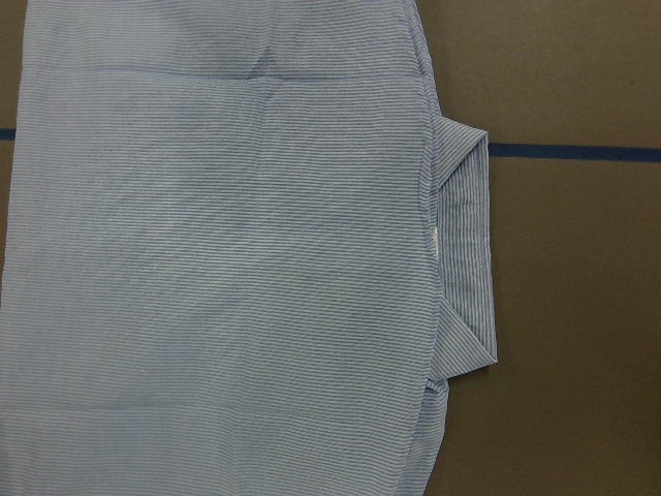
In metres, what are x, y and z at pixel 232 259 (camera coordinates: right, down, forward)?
(-0.076, 0.010, 0.369)

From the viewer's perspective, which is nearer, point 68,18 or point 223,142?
point 223,142

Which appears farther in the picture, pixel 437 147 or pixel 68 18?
pixel 68 18

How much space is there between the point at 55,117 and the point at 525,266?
1.303ft

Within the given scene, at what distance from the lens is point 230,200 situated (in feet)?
1.23

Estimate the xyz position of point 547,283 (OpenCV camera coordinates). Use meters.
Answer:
(0.154, 0.026, 0.340)

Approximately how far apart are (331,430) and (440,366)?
0.09 metres

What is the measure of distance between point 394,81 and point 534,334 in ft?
0.69

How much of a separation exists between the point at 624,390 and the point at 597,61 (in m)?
0.23

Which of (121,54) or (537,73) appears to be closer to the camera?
(537,73)

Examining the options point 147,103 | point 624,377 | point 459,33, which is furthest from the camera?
point 147,103

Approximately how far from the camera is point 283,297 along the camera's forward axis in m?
0.36

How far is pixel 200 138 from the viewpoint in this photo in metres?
0.38

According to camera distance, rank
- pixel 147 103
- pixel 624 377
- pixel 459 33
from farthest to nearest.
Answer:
pixel 147 103
pixel 459 33
pixel 624 377

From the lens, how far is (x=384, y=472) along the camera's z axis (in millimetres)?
329

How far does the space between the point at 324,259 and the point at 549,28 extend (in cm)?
23.8

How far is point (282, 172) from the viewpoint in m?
0.37

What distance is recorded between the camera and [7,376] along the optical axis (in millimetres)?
379

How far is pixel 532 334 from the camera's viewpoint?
0.34 metres

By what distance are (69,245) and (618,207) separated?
16.35 inches

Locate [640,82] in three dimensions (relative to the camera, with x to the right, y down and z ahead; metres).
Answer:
(0.221, -0.118, 0.340)

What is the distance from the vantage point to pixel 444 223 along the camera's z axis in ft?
1.16

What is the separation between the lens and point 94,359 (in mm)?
373
